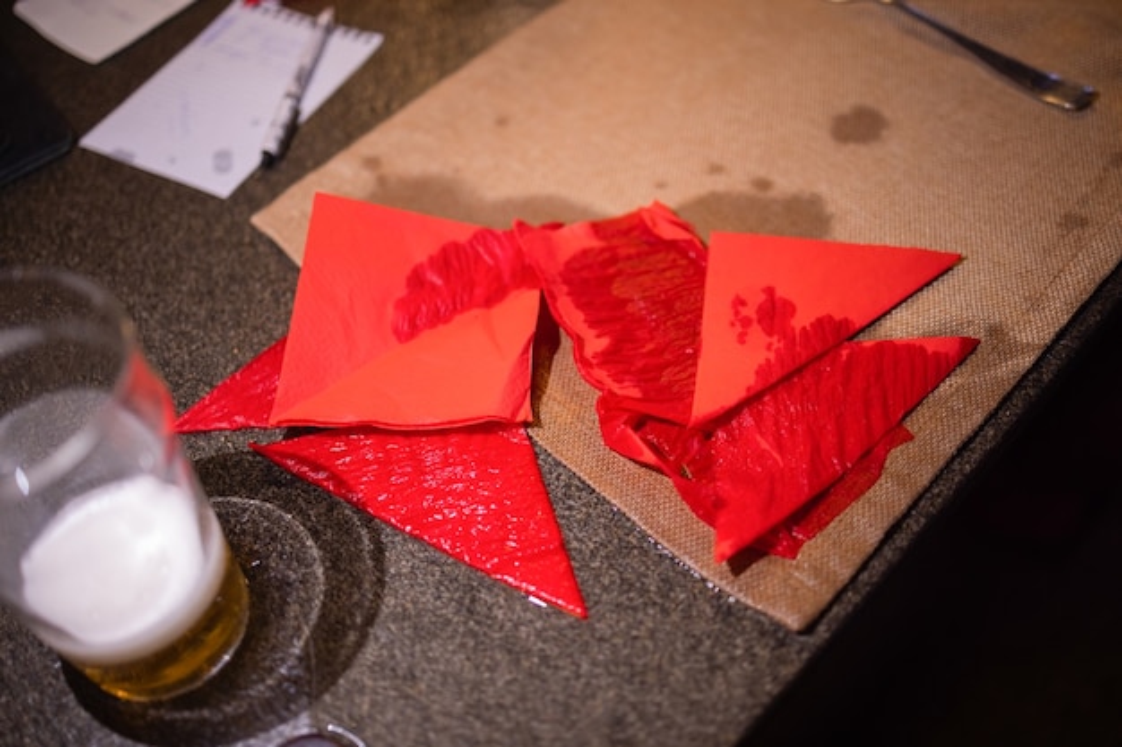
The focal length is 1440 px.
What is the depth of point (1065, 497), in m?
0.881
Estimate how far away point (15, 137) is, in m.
0.808
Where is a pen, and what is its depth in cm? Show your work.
Position in the image: (296, 92)
Opposite edges: (266, 167), (330, 9)
Apparent size = √((330 - 266)² + (167 - 9)²) = 170 px
Physical size ≈ 9.4 cm
Depth = focal length · physical size / apparent size = 1440 · 9.4 / 170 = 79.6 cm
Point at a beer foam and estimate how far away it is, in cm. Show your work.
Position in the image: (122, 570)
Opposite edges: (42, 618), (212, 516)
Apparent size = √((212 - 42)² + (618 - 516)²) = 198 px
Physical size ≈ 7.2 cm
Depth = focal length · physical size / apparent size = 1440 · 7.2 / 198 = 52.4 cm
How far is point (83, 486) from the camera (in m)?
0.533
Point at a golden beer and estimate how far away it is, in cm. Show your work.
Position in the image: (183, 649)
Opposite edges: (117, 695), (248, 602)
Apparent size = √((248 - 117)² + (695 - 602)²) = 161 px
Physical size ≈ 6.1 cm
Depth = focal length · physical size / apparent size = 1440 · 6.1 / 161 = 54.6 cm
